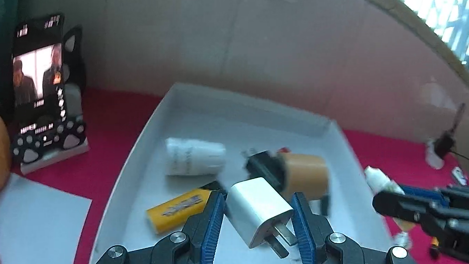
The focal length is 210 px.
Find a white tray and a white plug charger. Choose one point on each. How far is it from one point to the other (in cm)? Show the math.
White tray: pixel (127, 177), depth ≈ 15.6 cm
White plug charger: pixel (261, 211), depth ≈ 10.0 cm
Offset across the image ≈ 11.0 cm
Depth offset = 15.6 − 10.0 = 5.6 cm
Distance = √(offset across the image² + depth offset²) = √(11.0² + 5.6²) = 12.3 cm
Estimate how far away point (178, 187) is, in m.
0.201
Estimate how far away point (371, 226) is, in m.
0.201
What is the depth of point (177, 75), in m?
0.295
